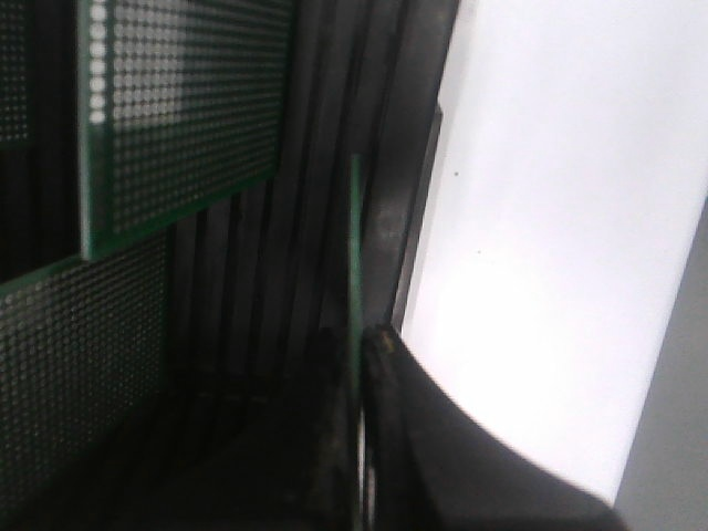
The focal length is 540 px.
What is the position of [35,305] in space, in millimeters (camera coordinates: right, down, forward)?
(-70, 14, 121)

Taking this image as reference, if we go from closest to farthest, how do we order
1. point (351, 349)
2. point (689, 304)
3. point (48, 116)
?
point (351, 349)
point (48, 116)
point (689, 304)

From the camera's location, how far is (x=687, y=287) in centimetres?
20.9

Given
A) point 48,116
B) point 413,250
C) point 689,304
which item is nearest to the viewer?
point 48,116

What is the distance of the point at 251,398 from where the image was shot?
18.7cm

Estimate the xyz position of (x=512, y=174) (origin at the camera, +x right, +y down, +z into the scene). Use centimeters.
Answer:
(5.7, -2.4, 19.6)

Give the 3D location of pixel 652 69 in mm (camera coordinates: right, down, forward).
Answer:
(103, -59, 189)

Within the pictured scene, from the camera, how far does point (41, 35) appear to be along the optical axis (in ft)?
0.472

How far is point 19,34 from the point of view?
13.9 cm

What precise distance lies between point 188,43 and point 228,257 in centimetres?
7.8

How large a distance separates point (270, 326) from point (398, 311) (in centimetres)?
5.2

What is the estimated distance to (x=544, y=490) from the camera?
60mm

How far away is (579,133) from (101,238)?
6.41 inches

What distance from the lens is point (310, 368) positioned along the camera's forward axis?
104 millimetres

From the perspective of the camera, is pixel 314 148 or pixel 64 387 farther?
pixel 314 148

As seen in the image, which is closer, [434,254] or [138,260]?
[138,260]

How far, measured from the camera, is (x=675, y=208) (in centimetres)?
20.3

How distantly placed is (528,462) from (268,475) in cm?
3.2

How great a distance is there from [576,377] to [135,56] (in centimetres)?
19.9

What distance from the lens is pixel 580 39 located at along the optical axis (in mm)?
185

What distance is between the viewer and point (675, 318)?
212 millimetres

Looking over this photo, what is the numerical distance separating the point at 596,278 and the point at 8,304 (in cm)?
19.0
